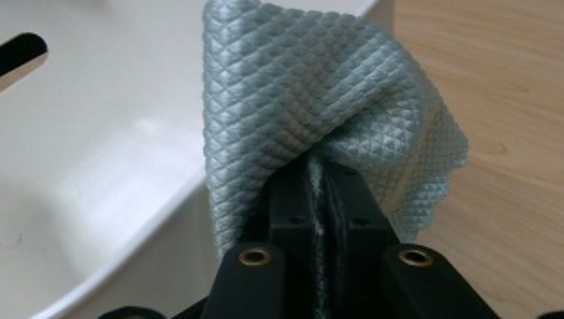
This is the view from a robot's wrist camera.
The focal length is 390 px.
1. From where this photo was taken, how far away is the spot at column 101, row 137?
roughly 332 mm
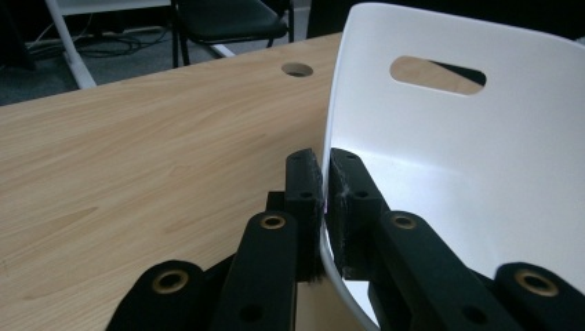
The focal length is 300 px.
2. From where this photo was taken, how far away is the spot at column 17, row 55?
roughly 1204 mm
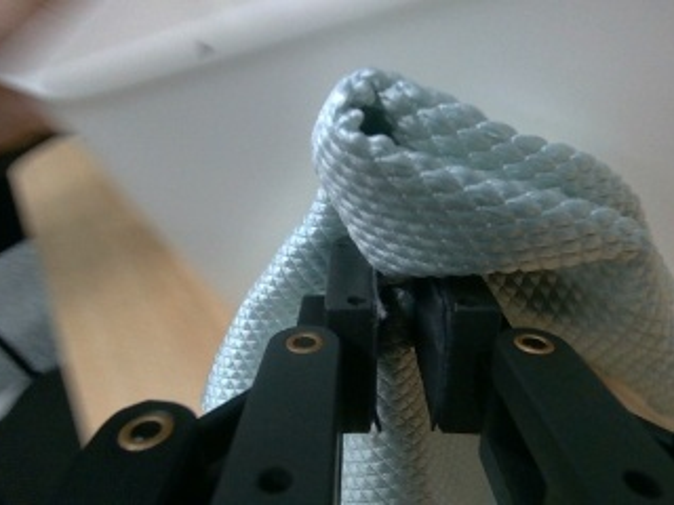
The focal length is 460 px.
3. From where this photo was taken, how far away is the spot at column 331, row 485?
roughly 49 mm
